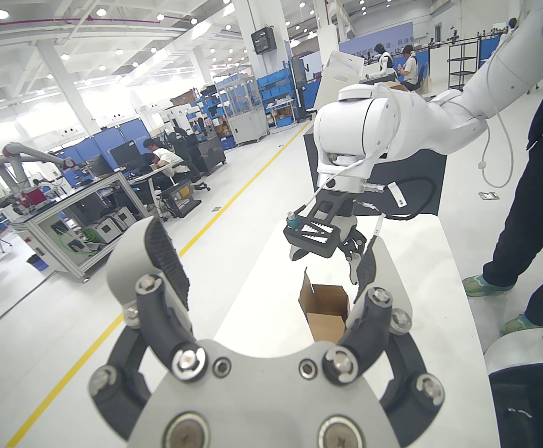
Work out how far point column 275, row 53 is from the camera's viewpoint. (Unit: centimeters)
582.1 centimeters
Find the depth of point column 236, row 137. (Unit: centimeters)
624.4 centimeters
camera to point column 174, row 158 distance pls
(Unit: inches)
127.0 inches
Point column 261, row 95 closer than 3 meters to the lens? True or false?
false
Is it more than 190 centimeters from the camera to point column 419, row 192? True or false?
false
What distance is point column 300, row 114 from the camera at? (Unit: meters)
6.698 meters
